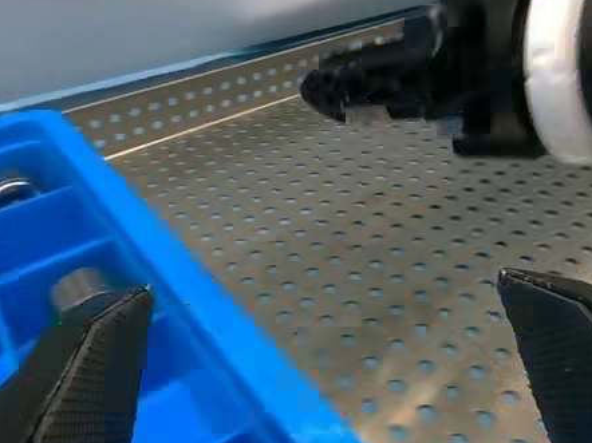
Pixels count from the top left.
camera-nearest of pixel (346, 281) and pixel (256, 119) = pixel (346, 281)
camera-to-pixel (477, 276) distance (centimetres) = 30.8
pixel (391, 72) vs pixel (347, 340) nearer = pixel (391, 72)
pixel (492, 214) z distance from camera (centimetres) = 35.6
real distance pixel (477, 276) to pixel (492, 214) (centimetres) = 6.5
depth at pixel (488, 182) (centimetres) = 39.0
